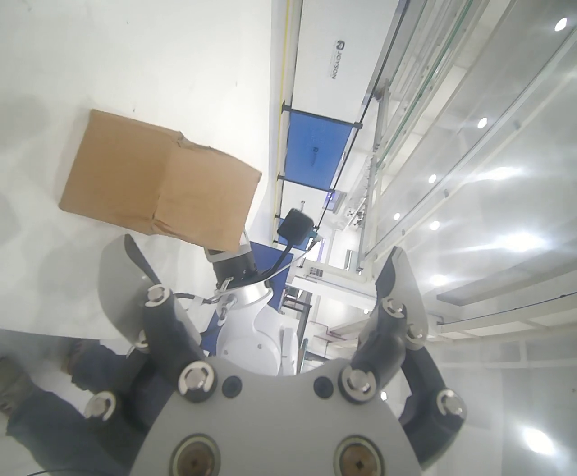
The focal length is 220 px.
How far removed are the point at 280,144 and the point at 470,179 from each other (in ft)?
13.00

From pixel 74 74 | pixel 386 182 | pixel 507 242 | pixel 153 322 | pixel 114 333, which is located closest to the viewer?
pixel 153 322

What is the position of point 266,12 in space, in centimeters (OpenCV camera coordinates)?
(-2.7, -42.4, 38.0)

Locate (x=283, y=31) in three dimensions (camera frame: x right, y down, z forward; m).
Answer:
(0.032, -2.307, 2.294)

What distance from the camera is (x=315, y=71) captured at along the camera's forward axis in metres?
2.66

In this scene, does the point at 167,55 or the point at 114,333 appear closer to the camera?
the point at 167,55

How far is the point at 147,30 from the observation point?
17.5 centimetres

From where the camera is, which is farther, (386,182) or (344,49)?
(386,182)

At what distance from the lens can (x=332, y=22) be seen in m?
2.20

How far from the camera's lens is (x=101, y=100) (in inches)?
6.27

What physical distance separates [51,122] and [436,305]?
7065 mm

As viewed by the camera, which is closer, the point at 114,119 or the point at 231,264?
the point at 114,119

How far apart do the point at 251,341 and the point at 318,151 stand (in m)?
3.75

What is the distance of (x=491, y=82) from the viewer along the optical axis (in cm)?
356.7

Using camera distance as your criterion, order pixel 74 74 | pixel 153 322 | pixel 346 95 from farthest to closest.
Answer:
pixel 346 95, pixel 74 74, pixel 153 322

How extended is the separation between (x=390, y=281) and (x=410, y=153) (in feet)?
23.91

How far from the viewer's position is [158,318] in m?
0.07

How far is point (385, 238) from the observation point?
6432mm

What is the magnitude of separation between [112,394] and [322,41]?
332.6 cm

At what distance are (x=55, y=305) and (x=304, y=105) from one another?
3541 millimetres

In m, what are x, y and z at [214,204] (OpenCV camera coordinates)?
(-0.051, -0.026, 0.168)

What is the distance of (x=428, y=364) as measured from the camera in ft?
0.25

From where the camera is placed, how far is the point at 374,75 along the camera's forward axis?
8.559ft
